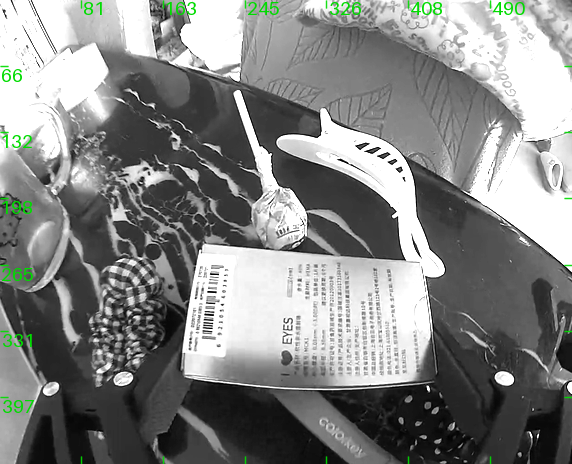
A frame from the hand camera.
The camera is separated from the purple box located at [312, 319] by 9 cm.
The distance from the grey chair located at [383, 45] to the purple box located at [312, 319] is 30 cm.
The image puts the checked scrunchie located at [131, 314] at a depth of 11 cm.
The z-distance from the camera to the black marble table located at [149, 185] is 17 cm.
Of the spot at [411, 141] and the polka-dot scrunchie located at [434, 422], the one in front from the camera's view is the polka-dot scrunchie located at [434, 422].
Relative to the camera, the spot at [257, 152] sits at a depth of 13 cm.
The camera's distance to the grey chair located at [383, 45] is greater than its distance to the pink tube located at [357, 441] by 17 cm.
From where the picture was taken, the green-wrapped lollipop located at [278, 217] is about 12 cm away.
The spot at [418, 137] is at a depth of 28 cm.
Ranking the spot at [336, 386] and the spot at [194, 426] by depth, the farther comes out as the spot at [194, 426].
